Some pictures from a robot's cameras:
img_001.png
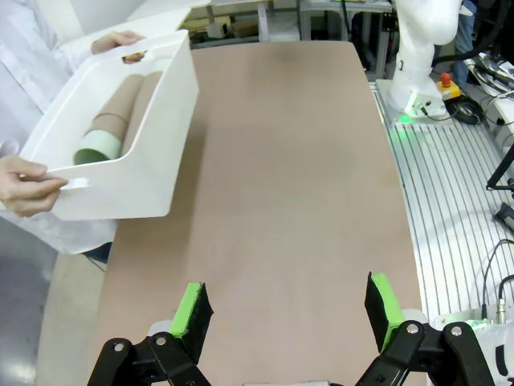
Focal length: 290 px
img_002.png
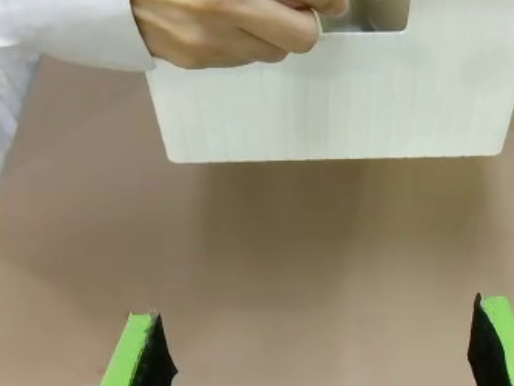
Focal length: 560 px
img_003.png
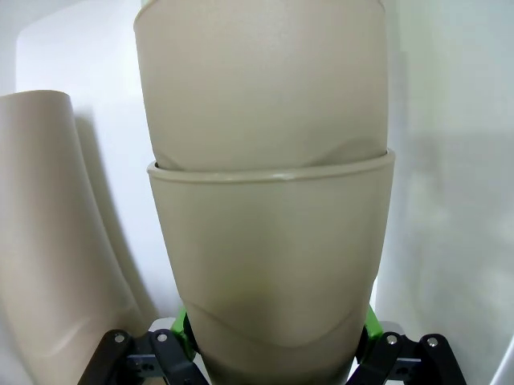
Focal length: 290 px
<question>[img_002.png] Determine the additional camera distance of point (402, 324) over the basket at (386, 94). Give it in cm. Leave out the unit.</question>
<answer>13.1</answer>
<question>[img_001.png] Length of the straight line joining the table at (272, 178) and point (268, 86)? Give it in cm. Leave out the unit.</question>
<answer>32.6</answer>
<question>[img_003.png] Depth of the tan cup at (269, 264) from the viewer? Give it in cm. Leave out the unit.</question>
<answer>6.6</answer>
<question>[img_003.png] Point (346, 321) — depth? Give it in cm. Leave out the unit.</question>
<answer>8.1</answer>
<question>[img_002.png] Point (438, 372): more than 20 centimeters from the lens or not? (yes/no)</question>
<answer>Yes.</answer>
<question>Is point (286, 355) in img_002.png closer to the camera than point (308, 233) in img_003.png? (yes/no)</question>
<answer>No.</answer>
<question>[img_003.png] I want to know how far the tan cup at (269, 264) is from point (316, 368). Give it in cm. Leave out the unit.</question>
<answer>5.0</answer>
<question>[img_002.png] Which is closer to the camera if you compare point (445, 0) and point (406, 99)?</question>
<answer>point (445, 0)</answer>
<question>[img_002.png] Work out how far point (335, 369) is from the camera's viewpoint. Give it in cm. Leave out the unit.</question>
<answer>46.4</answer>
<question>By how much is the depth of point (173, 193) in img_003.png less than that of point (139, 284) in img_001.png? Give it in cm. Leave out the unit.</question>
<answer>44.0</answer>
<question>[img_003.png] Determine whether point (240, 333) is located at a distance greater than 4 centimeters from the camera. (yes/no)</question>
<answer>Yes.</answer>
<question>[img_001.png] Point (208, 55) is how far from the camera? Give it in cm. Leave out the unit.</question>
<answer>92.7</answer>
